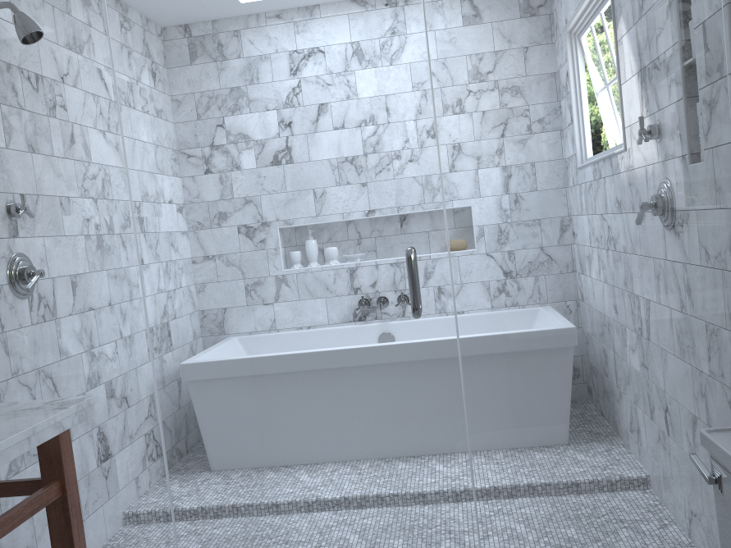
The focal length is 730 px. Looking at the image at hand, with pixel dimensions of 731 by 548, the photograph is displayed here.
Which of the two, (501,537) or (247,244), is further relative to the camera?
(247,244)

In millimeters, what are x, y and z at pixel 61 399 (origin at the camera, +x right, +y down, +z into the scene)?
(-780, 324, 1869)

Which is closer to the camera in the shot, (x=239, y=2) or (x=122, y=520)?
(x=122, y=520)

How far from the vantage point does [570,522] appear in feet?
13.9

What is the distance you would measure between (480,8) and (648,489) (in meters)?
4.38

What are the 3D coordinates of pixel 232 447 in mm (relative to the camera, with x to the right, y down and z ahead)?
(-913, 1192, 4990)

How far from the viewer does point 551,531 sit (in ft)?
13.6

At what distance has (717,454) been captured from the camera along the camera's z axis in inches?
56.0

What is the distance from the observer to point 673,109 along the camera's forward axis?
4835 mm

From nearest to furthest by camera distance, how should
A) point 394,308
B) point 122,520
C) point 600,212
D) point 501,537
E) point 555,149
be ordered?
point 501,537 → point 122,520 → point 600,212 → point 394,308 → point 555,149

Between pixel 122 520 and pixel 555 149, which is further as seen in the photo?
pixel 555 149

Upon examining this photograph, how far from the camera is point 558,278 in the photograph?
235 inches

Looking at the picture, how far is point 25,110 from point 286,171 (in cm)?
207

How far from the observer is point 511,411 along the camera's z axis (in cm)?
495

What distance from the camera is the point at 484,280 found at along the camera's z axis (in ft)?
19.4

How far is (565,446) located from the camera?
493 cm

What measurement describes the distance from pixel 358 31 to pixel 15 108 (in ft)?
9.82

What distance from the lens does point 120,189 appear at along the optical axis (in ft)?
18.7

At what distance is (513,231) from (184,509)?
132 inches

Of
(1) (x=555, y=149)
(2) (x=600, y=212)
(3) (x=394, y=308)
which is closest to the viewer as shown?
(2) (x=600, y=212)

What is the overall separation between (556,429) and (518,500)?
2.44 ft

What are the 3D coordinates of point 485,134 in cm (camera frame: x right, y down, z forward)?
(104, -121, 632)

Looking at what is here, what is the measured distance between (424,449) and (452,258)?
1739 millimetres
